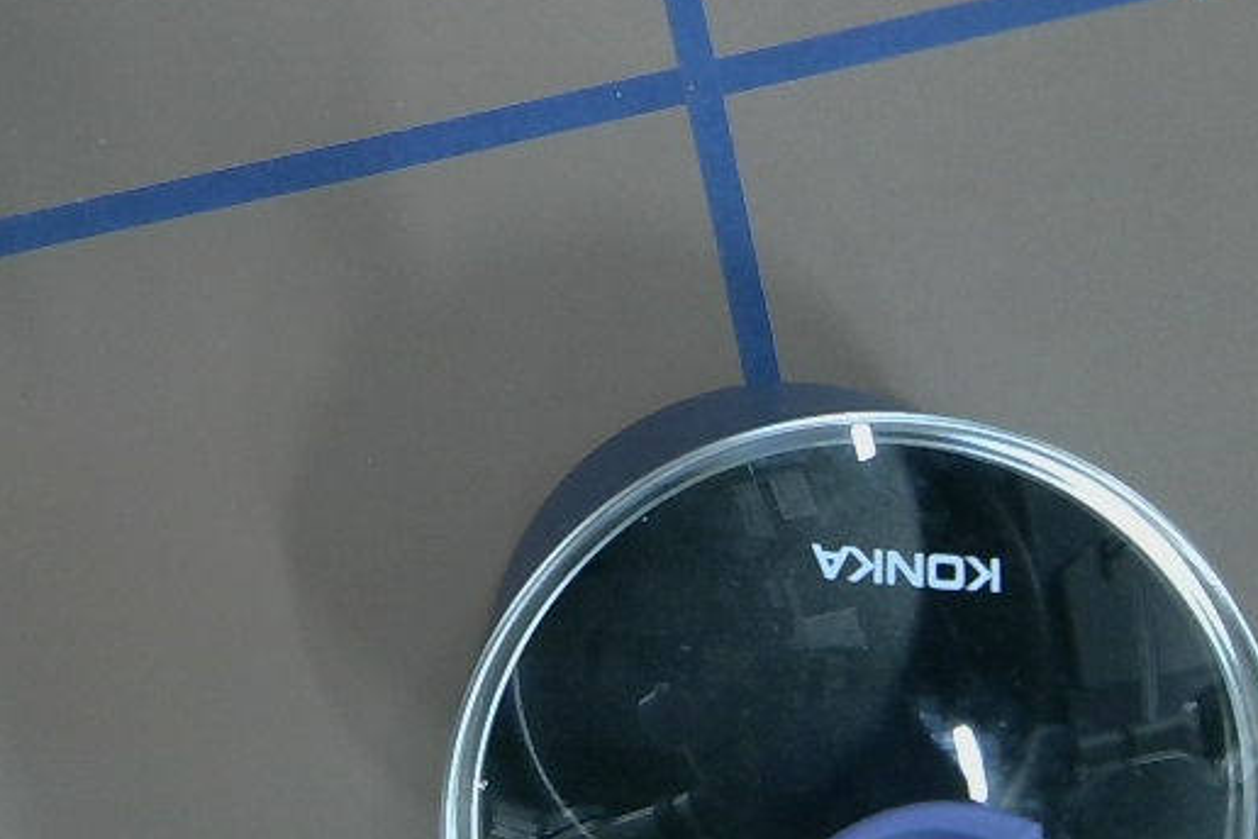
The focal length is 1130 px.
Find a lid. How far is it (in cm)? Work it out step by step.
Location: (783, 623)
Edge pixels: (488, 646), (1254, 646)
Apparent span = 1254 − 488 = 766 px
Real span ≈ 15.9 cm
Distance = focal length × real span ÷ apparent span = 1130 × 15.9 ÷ 766 = 23.5 cm
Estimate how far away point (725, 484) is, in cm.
24.0
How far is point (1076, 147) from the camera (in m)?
0.312
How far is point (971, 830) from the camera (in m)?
0.186
